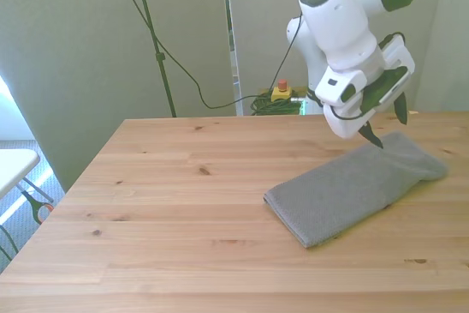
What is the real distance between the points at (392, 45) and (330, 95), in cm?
15.4
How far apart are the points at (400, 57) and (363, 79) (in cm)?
10.9
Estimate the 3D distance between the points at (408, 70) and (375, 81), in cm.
9.4
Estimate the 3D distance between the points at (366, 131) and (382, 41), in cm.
16.5
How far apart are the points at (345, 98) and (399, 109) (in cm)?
16.6
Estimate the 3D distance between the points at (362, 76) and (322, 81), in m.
0.073
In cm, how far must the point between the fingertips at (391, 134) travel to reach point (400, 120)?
3.3
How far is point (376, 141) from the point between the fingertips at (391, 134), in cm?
5.1
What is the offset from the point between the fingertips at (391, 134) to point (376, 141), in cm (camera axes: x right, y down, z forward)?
-3.9, 1.4, -3.0
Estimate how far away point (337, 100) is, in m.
0.552
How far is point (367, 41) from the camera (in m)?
0.526
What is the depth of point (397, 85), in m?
0.624
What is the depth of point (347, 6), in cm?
48.2
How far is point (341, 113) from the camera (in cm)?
57.5
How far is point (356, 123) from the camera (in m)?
0.610
